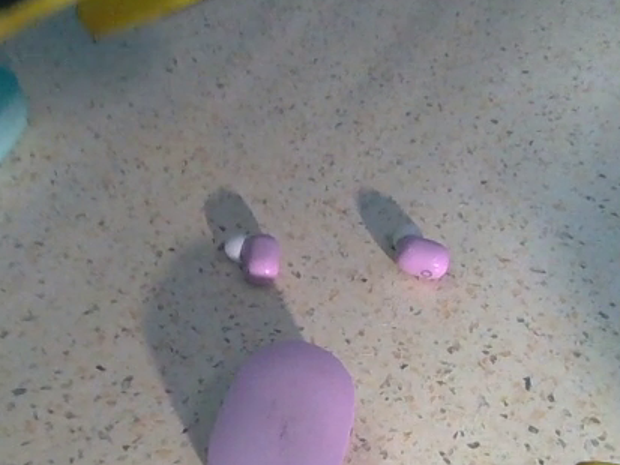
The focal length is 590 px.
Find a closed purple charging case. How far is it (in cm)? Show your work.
Location: (281, 435)
Endpoints: (216, 415), (345, 455)
Size in the image = sqrt((345 - 216)**2 + (455 - 415)**2) = 135 px
Physical size ~ 4.1 cm
Distance = focal length * physical size / size in the image = 590 * 4.1 / 135 = 17.9 cm
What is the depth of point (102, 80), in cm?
31.5
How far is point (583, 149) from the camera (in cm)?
28.5
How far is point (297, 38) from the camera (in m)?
0.340
